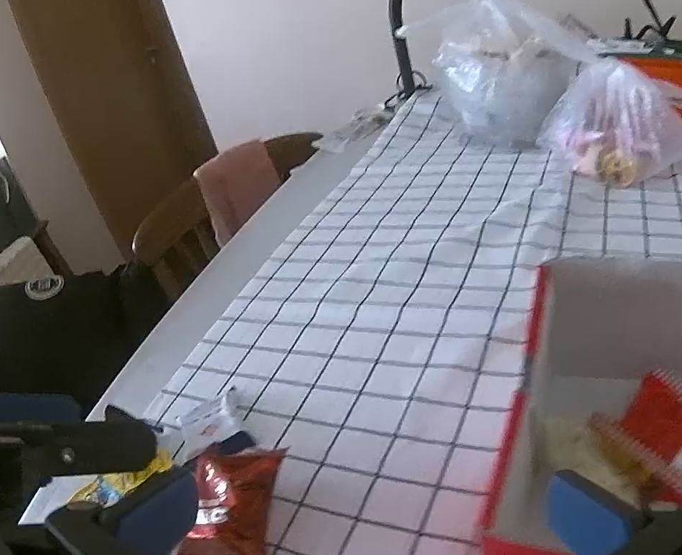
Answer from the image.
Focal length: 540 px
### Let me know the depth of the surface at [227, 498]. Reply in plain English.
Somewhere near 33.1 cm.

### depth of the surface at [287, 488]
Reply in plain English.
38.7 cm, roughly.

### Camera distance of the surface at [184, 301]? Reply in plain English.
Maybe 67.5 cm.

